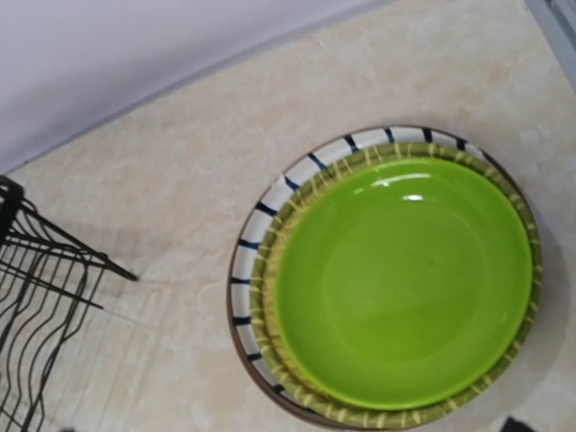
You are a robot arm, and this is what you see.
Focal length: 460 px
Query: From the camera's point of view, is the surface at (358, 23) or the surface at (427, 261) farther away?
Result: the surface at (358, 23)
